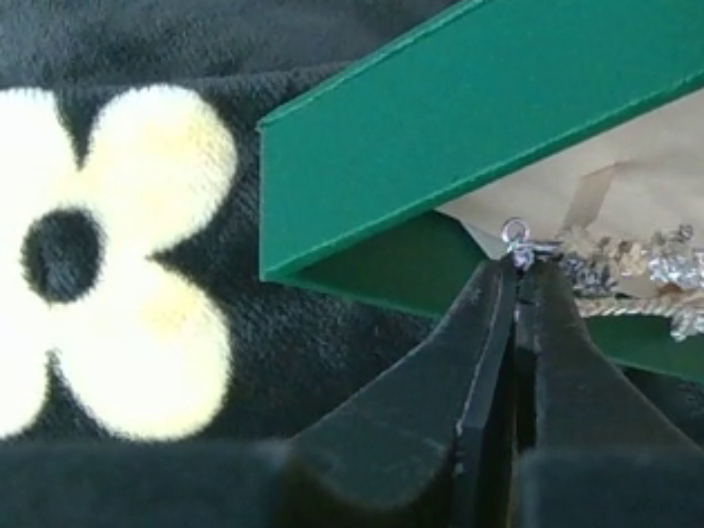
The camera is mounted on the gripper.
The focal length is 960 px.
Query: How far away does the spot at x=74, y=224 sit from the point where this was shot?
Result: 26.9 cm
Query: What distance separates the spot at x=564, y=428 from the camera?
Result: 8.3 cm
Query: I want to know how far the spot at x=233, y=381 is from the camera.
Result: 25.4 cm
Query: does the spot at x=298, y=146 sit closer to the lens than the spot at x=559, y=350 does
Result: No
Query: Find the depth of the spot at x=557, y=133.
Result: 11.9 cm
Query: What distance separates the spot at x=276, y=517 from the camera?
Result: 3.8 cm
